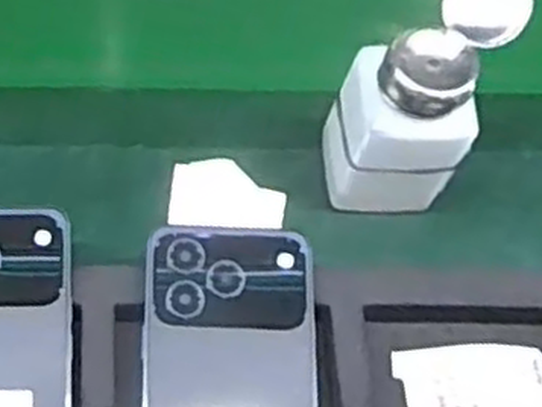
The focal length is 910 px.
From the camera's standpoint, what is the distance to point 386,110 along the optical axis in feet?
1.415

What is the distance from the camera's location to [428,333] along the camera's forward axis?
0.461 metres

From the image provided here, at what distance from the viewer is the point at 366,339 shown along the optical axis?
1.421 feet

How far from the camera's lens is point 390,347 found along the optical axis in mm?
451

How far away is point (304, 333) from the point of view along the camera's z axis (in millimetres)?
417

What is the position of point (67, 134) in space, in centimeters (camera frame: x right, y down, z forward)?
(-11.1, -3.8, 48.7)

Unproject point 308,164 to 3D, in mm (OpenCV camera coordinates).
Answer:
(19, -20, 499)

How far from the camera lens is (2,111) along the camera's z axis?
486 mm

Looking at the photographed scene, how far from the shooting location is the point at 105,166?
0.481 meters

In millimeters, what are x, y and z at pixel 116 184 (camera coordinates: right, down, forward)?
(-82, -10, 476)

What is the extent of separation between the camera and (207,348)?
1.337ft

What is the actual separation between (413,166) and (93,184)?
0.527 feet

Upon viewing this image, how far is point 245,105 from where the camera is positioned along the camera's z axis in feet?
1.631

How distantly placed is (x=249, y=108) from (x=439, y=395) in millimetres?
175
